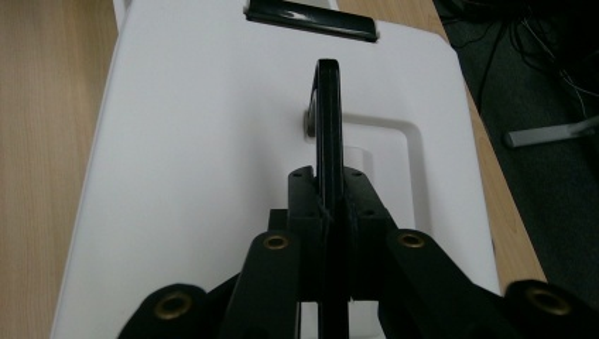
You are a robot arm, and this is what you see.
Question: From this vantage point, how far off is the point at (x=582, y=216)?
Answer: About 126.6 centimeters from the camera.

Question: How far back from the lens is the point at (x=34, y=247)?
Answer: It's about 28.4 centimeters away.

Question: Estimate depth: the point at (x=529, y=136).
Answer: The point at (x=529, y=136) sits about 127.3 centimeters away.

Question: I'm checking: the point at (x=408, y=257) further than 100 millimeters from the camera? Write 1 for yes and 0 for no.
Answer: 0

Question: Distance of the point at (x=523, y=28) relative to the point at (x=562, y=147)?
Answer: I'd say 62.7 centimeters.

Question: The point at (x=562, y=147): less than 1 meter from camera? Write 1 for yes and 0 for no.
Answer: 0

